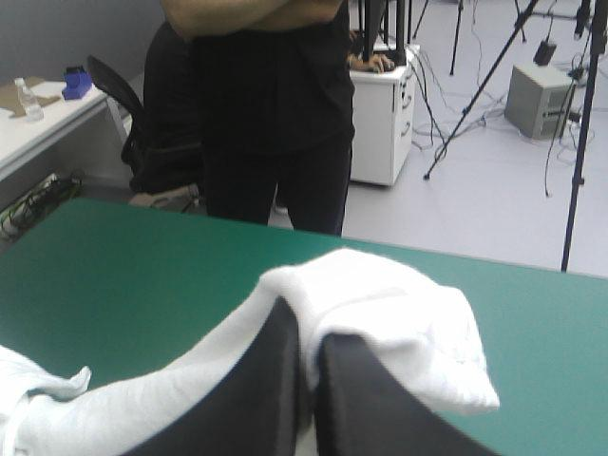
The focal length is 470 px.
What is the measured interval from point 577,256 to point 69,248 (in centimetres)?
177.7

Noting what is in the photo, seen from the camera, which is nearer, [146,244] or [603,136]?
[146,244]

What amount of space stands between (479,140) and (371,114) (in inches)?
32.34

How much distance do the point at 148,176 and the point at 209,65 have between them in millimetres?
963

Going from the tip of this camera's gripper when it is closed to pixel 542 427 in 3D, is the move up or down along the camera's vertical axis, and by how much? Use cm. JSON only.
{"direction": "down", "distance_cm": 23.7}

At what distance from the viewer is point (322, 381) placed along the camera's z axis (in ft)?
0.28

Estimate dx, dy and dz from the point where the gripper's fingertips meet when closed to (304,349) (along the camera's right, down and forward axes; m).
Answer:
(-0.001, -0.003, -0.026)

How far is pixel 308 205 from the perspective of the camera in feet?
4.00

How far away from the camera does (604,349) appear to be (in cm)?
64.9

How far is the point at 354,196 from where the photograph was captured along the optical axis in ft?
7.66

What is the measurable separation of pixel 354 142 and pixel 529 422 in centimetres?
180.5

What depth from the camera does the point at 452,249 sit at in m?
1.95

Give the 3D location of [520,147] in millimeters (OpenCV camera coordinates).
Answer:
(1164, -312, 2536)

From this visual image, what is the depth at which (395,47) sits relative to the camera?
2.33m

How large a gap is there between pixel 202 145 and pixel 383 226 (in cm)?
113.7

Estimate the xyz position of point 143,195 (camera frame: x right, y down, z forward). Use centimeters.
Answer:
(-86.2, -5.8, 255.4)

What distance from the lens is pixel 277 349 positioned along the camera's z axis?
0.09 meters

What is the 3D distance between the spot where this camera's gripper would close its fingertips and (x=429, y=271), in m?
0.71

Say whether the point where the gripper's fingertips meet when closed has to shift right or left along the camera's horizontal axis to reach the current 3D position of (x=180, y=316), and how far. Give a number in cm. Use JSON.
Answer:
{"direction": "left", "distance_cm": 20.1}

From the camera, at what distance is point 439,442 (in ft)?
0.20

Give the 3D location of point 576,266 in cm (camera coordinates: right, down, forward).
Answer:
(104.0, 23.1, 180.5)

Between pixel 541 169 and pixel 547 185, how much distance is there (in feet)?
0.47

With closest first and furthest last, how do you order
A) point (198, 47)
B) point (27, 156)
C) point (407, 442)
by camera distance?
point (407, 442), point (198, 47), point (27, 156)

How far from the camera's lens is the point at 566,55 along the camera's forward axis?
10.178 ft

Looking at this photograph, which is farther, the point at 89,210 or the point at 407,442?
the point at 89,210

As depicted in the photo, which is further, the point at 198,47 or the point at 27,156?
the point at 27,156

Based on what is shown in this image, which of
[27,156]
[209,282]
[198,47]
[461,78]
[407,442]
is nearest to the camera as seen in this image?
[407,442]
